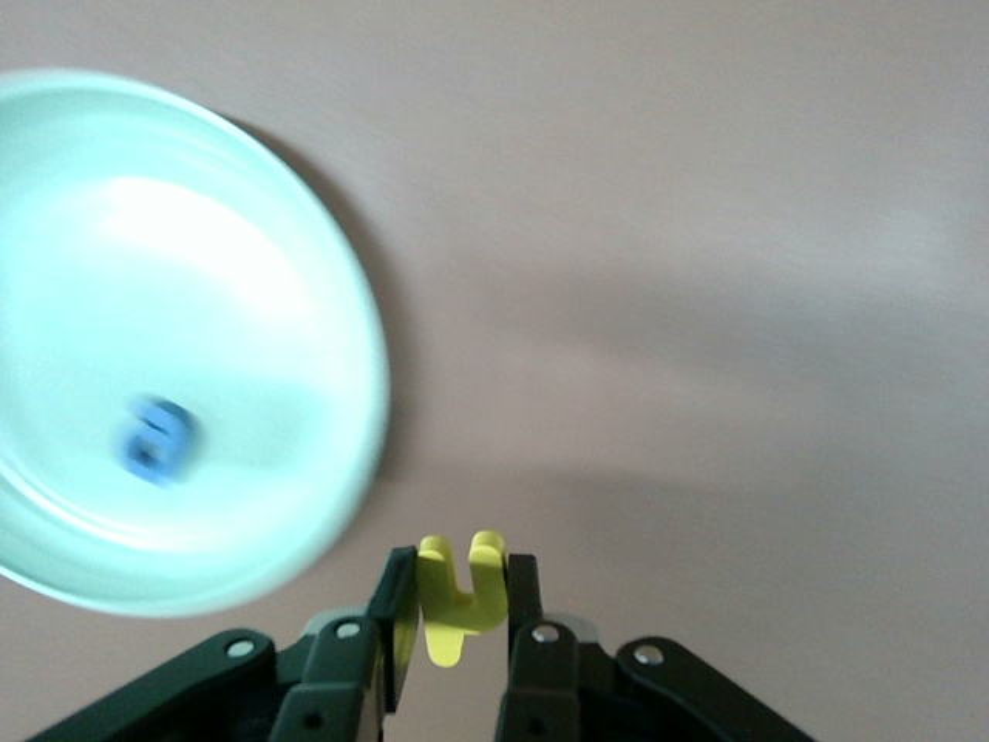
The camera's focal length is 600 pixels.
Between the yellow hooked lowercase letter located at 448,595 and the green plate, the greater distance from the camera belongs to the green plate.
